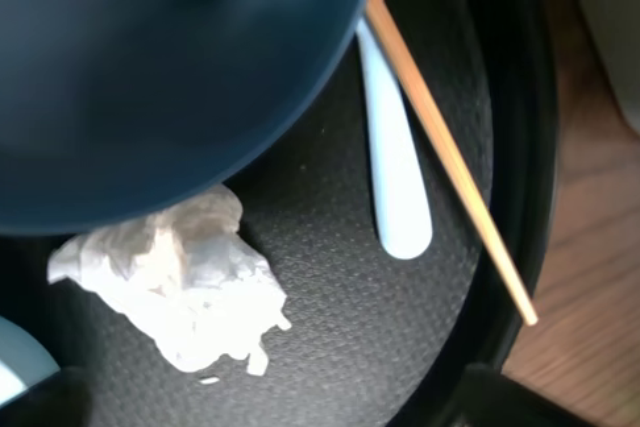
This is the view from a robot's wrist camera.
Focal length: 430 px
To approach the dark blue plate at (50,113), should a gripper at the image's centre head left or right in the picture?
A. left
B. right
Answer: A
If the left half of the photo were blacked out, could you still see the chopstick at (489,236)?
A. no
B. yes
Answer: B
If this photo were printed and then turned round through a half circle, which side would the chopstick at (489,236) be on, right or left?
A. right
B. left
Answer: B
